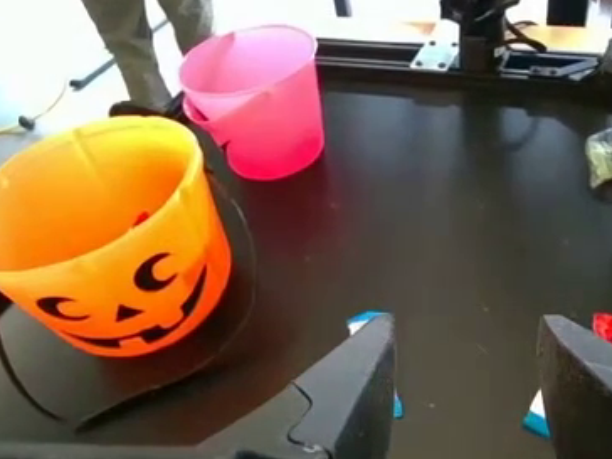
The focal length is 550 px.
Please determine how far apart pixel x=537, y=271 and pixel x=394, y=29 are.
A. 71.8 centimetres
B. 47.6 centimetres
B
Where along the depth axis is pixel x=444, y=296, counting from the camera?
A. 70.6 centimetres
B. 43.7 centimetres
B
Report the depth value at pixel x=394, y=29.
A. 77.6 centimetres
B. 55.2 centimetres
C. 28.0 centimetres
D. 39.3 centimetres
A
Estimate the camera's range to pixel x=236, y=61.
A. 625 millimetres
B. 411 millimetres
A
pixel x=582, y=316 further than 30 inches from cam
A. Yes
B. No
B
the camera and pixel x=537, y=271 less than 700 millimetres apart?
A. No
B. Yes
B
